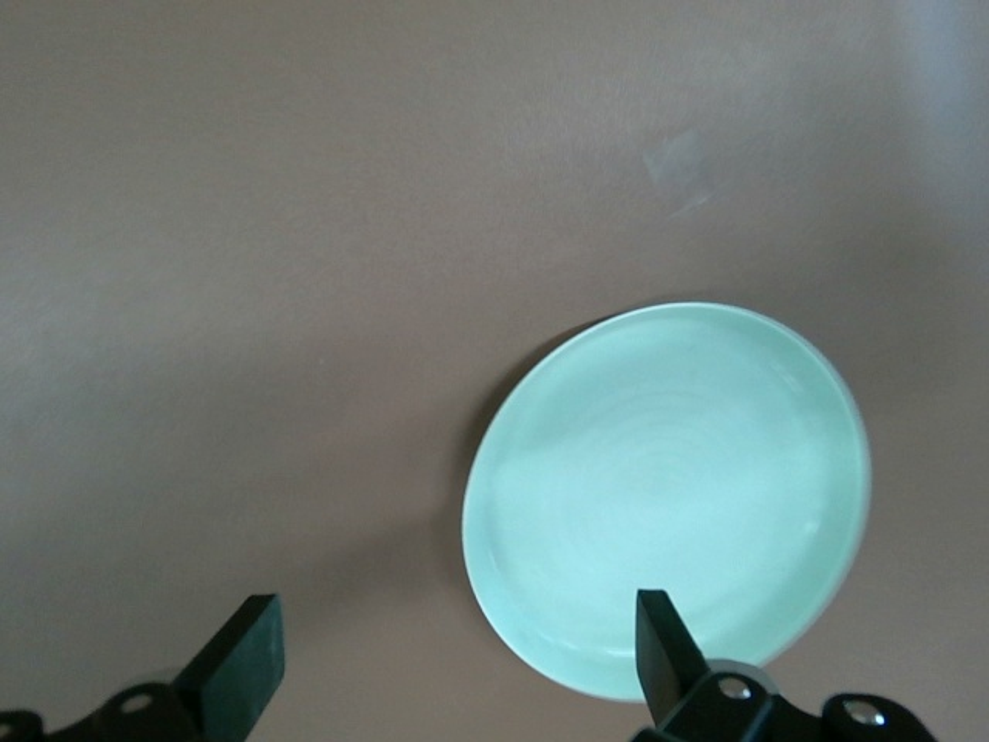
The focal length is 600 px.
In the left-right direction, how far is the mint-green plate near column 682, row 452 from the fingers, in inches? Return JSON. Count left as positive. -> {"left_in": -3.6}
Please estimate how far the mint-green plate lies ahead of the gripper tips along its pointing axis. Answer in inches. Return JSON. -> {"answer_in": 4.2}
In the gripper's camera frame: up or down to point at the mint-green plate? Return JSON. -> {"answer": "up"}
